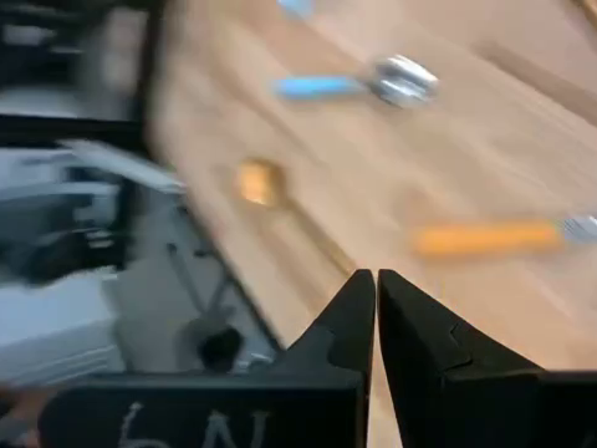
Input: Someone faces the lens and wants the orange handle at pixel (529,235). Starting from the blue handle at pixel (311,87), which way should they reach, their left or right?
A) right
B) left
Output: B
Input: When painting this scene from back to front, would the orange handle at pixel (529,235) be painted after the blue handle at pixel (311,87)?
A) no
B) yes
Output: B
Input: Numbering the items starting from the image's left edge, which gets number 1, the orange handle at pixel (529,235) or the blue handle at pixel (311,87)?
A) the orange handle
B) the blue handle
Output: B
Input: To bring the camera into contact with one of the orange handle at pixel (529,235) or the blue handle at pixel (311,87), which needs more travel?
A) the orange handle
B) the blue handle
Output: B
